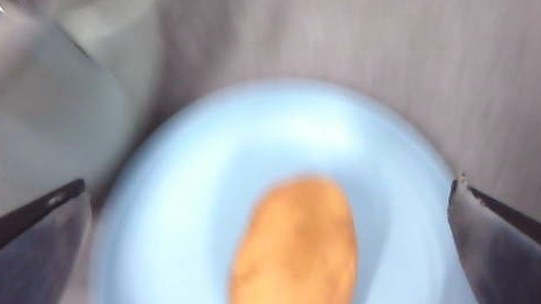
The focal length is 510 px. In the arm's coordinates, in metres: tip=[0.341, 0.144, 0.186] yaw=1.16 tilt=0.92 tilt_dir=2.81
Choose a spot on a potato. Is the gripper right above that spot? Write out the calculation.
Potato: at (293, 266)
Going straight down, the gripper lands at: (293, 283)
Gap right in the image ~ 0.000 m
Gap up in the image ~ 0.007 m
Image right, in the arm's axes = (cos(yaw), sin(yaw)) = (cos(1.16), sin(1.16)) = (0.399, 0.917)
Image up, in the arm's axes = (-sin(yaw), cos(yaw)) = (-0.917, 0.399)
Move = gap right * image right + gap up * image up = 0.000 * (0.399, 0.917) + 0.007 * (-0.917, 0.399) = (-0.006, 0.003) m
New position = tip + move = (0.341, 0.144) + (-0.006, 0.003) = (0.335, 0.147) m
Length of the move = sqrt((-0.006)**2 + 0.003**2) = 0.007 m
Lined up (within 0.02 m)? 0.007 < 0.02, so yes
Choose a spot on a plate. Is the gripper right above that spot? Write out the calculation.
Plate: at (182, 199)
Going straight down, the gripper lands at: (293, 283)
Gap right in the image ~ -0.069 m
Gap up in the image ~ 0.057 m
Image right, in the arm's axes = (cos(yaw), sin(yaw)) = (cos(1.16), sin(1.16)) = (0.399, 0.917)
Image up, in the arm's axes = (-sin(yaw), cos(yaw)) = (-0.917, 0.399)
Move = gap right * image right + gap up * image up = -0.069 * (0.399, 0.917) + 0.057 * (-0.917, 0.399) = (-0.080, -0.041) m
New position = tip + move = (0.341, 0.144) + (-0.080, -0.041) = (0.261, 0.103) m
Length of the move = sqrt((-0.080)**2 + (-0.041)**2) = 0.090 m
Lined up (within 0.02 m)? 0.090 >= 0.02, so no
